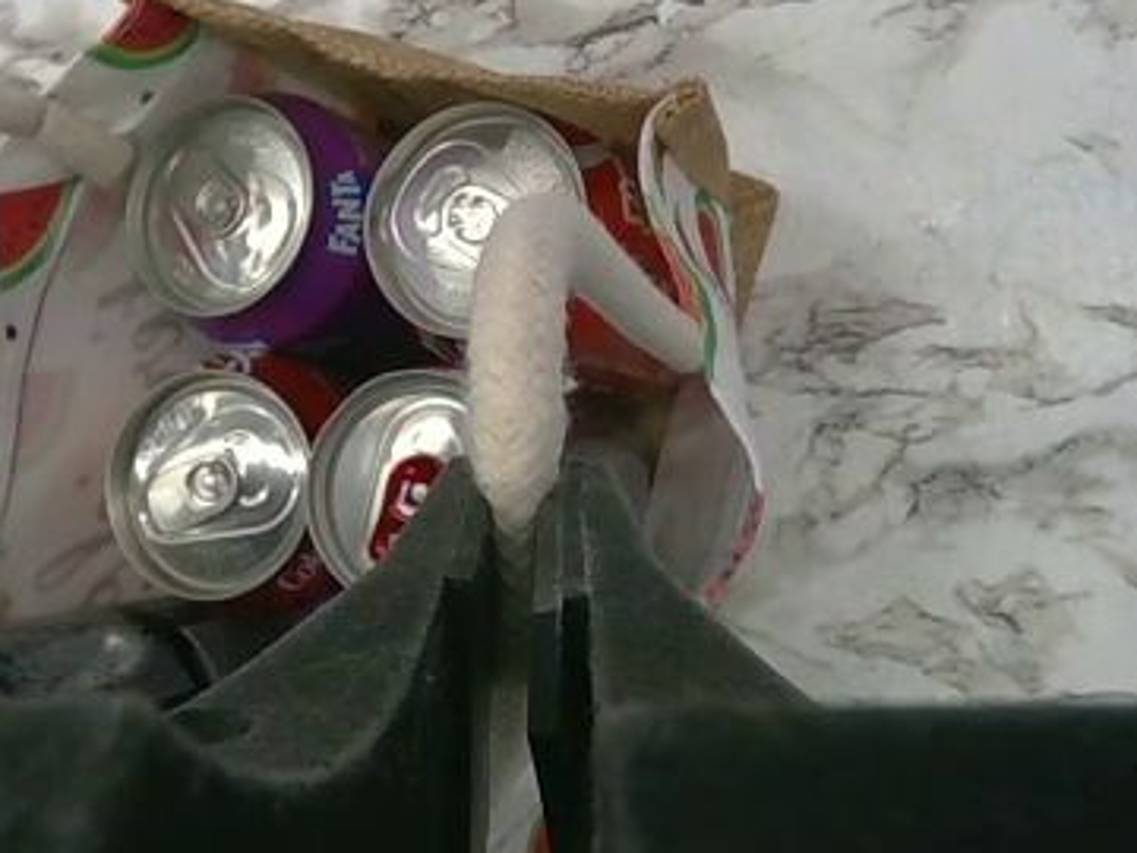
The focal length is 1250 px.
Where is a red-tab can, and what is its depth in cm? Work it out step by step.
Pixel: (393, 440)
Edges: (317, 542), (442, 371)
Size in the image = sqrt((442 - 317)^2 + (542 - 371)^2) = 212 px
Physical size ≈ 4.5 cm
Distance = focal length * physical size / size in the image = 1250 * 4.5 / 212 = 26.5 cm
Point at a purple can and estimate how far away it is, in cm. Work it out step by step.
Pixel: (251, 187)
Edges: (252, 99), (257, 349)
Size in the image = sqrt((257 - 252)^2 + (349 - 99)^2) = 250 px
Physical size ≈ 6.0 cm
Distance = focal length * physical size / size in the image = 1250 * 6.0 / 250 = 30.0 cm
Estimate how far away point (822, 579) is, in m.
0.37
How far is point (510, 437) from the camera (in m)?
0.13
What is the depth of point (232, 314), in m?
0.30
